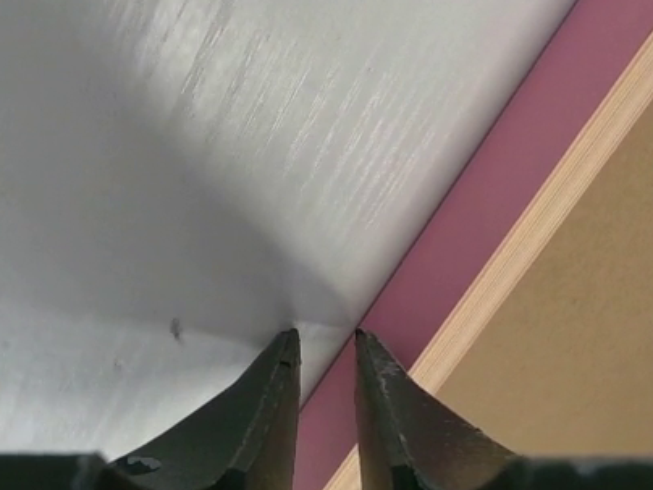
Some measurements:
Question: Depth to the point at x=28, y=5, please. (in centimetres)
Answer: 8.9 cm

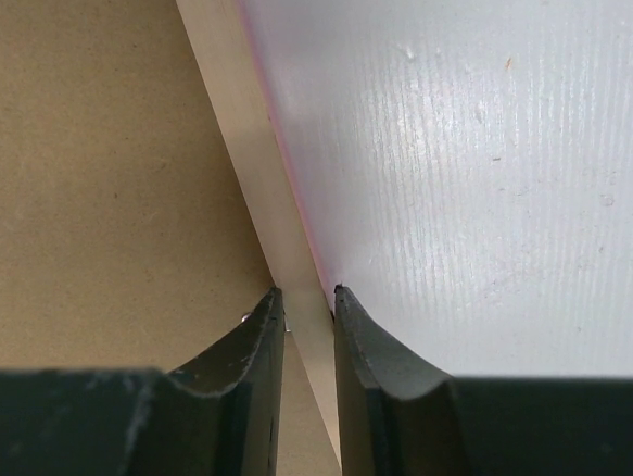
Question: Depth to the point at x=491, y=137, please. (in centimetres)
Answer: 14.2 cm

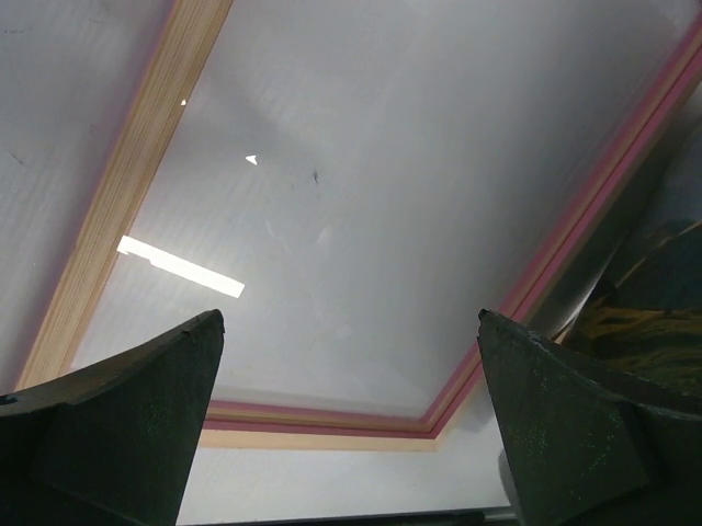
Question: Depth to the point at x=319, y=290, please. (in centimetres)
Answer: 26.6 cm

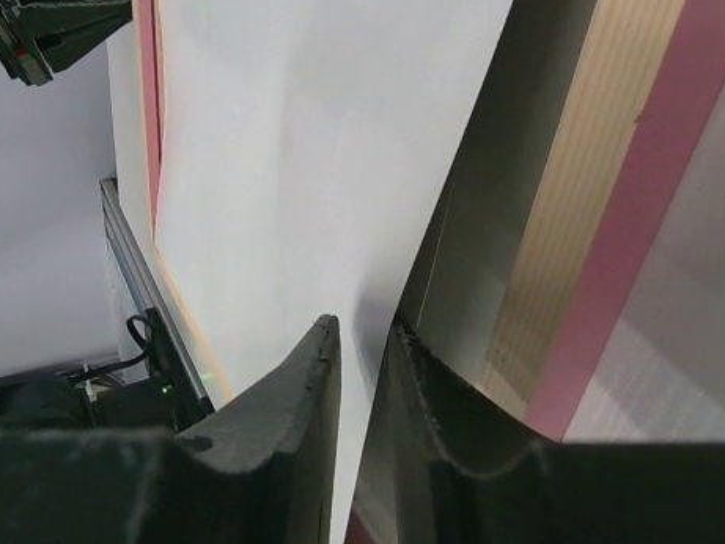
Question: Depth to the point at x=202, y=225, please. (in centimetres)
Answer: 37.7 cm

